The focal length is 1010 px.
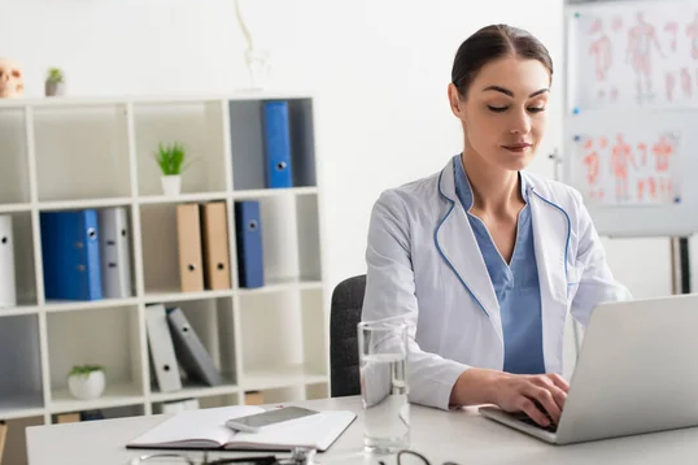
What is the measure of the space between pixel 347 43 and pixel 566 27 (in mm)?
761

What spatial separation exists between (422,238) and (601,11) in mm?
1848

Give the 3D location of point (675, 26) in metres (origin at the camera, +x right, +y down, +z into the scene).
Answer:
(1.08, -0.68, 3.32)

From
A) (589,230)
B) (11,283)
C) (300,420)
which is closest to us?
(300,420)

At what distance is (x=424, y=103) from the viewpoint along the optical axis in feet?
12.0

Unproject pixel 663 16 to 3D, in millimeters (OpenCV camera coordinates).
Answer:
(1043, -716, 3331)

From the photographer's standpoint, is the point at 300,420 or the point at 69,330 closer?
the point at 300,420

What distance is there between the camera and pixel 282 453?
1.31 m

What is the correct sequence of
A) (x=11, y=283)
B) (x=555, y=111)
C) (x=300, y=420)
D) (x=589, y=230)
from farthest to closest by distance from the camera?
(x=555, y=111) → (x=11, y=283) → (x=589, y=230) → (x=300, y=420)

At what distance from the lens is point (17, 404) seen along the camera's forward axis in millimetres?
3090

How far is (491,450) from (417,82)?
249cm

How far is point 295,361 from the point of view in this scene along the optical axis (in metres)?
3.53

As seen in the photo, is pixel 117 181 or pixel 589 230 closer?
pixel 589 230

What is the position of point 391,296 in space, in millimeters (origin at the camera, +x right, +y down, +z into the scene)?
(75, 114, 1785)

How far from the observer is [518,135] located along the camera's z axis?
1.82m

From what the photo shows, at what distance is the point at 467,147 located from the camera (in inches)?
76.5

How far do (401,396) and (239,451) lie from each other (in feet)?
0.74

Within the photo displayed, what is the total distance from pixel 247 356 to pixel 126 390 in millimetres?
469

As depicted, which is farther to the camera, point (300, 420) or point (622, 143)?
point (622, 143)

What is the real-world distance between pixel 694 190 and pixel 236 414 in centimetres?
228

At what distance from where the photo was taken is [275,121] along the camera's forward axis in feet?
10.5

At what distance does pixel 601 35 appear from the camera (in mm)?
3381

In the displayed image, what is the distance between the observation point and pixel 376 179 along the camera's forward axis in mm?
3615
